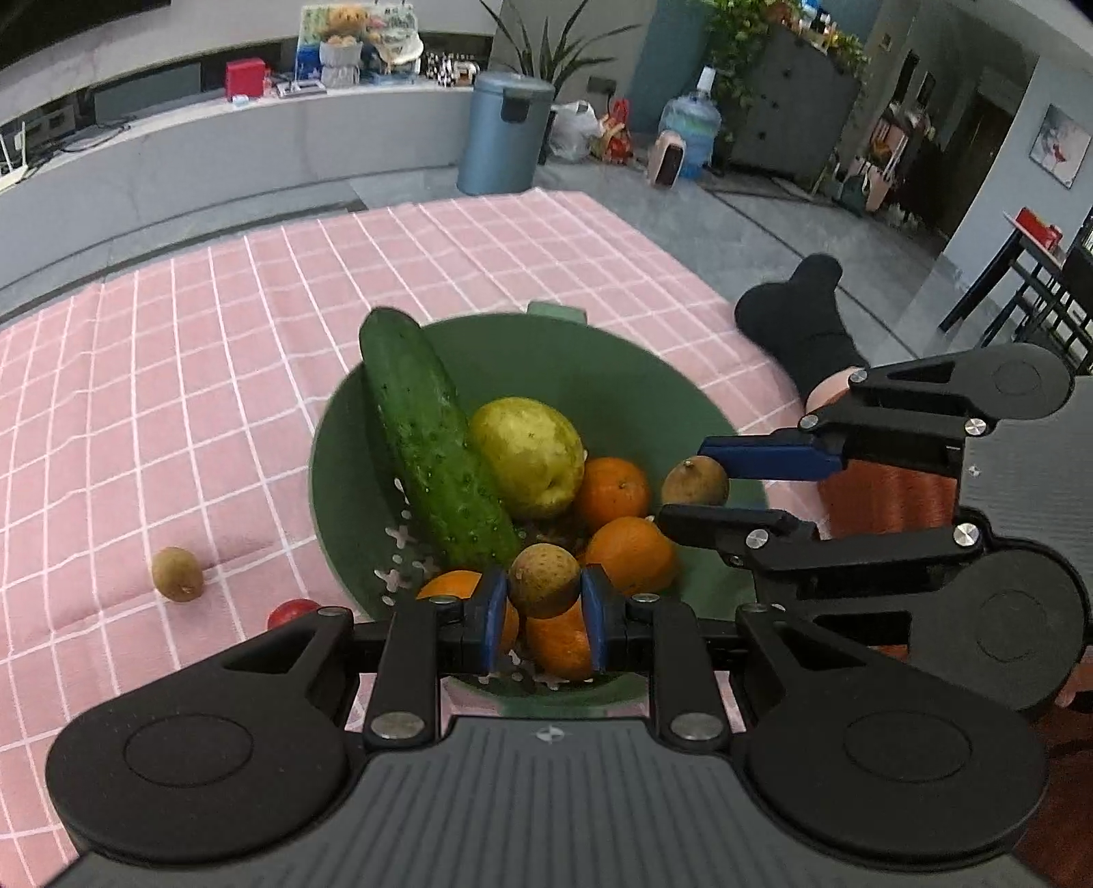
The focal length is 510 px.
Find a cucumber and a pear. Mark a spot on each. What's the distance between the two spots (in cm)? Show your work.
Cucumber: at (438, 445), depth ≈ 20.0 cm
Pear: at (530, 455), depth ≈ 22.8 cm
Offset in the image plane ≈ 3.6 cm
Depth offset = 22.8 - 20.0 = 2.8 cm
Total distance = √(offset in the image plane² + depth offset²) = √(3.6² + 2.8²) = 4.6 cm
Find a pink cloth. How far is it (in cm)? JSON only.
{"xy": [171, 383], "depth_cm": 27.3}
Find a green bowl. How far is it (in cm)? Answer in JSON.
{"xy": [684, 404], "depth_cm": 25.9}
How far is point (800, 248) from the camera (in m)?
1.90
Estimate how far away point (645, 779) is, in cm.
4.8
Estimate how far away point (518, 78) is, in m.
1.21
